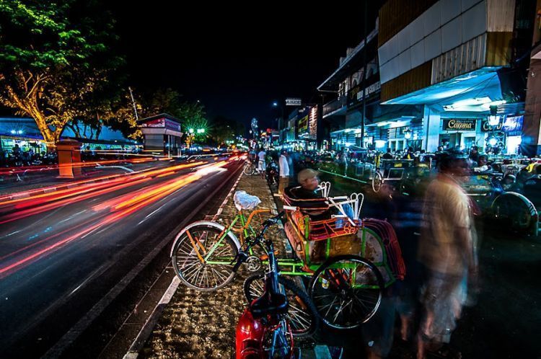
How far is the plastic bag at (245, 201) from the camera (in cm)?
371.4
